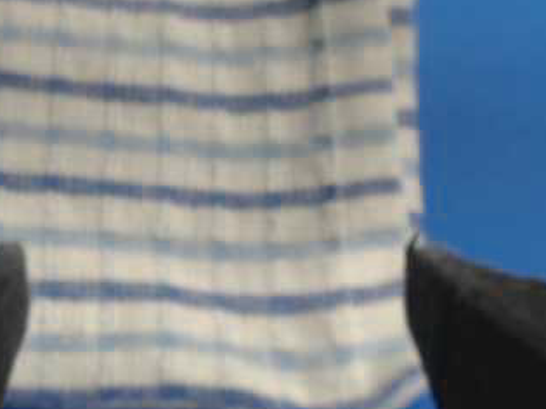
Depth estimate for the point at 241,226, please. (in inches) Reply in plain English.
The depth at the point at 241,226 is 11.0 inches.
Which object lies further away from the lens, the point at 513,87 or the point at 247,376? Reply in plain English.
Between the point at 513,87 and the point at 247,376, the object deeper in the scene is the point at 513,87.
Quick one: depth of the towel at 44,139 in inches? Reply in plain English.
The distance from the camera to the towel at 44,139 is 11.0 inches.
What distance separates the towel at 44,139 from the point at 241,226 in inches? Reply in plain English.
Measured point to point, the towel at 44,139 and the point at 241,226 are 2.2 inches apart.
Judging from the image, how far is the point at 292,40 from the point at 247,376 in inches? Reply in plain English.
A string stretched from the point at 292,40 to the point at 247,376 would measure 3.9 inches.
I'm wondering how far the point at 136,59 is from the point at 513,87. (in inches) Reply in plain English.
The point at 513,87 and the point at 136,59 are 4.2 inches apart.
